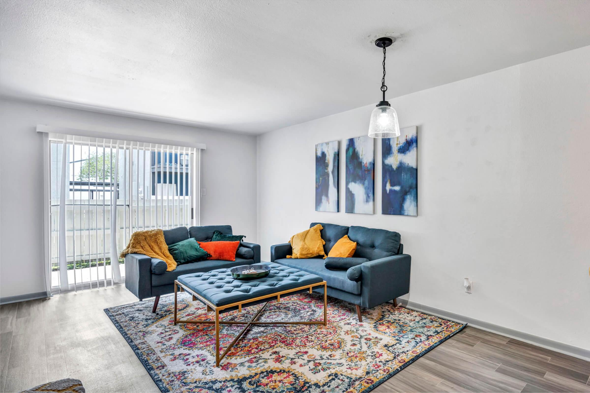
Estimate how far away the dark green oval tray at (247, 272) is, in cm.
297.9
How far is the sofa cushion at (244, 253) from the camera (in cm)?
435.2
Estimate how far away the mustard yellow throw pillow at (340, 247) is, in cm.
383.2
